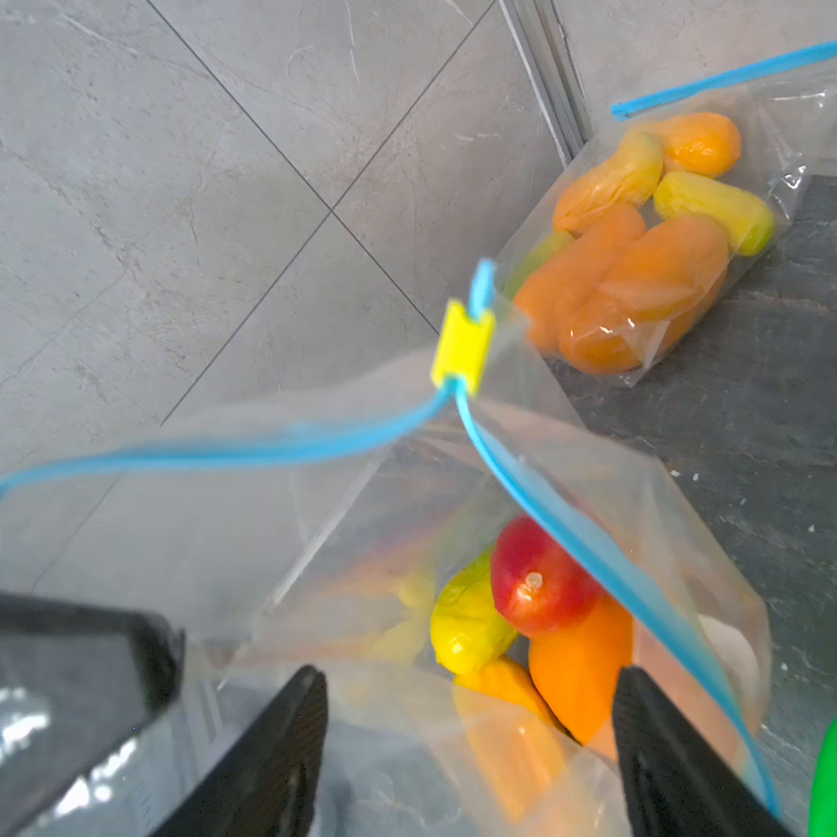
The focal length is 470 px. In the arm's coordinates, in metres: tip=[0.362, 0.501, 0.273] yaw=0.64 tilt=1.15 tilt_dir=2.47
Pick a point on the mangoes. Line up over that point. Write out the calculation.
Mangoes: pixel (577, 674)
Where the gripper would land: (687, 746)
Error right in the image: about -0.039 m
Error up in the image: about 0.029 m
Image right, in the arm's axes = (cos(yaw), sin(yaw)) = (cos(0.64), sin(0.64)) = (0.802, 0.597)
Image up, in the arm's axes = (-sin(yaw), cos(yaw)) = (-0.597, 0.802)
Move = error right * image right + error up * image up = -0.039 * (0.802, 0.597) + 0.029 * (-0.597, 0.802) = (-0.049, 0.000) m
Target = tip + move = (0.362, 0.501) + (-0.049, 0.000) = (0.313, 0.501) m
Length of the move = sqrt((-0.049)^2 + 0.000^2) = 0.049 m
Lined up already (within 0.02 m)? 0.049 >= 0.02, so no
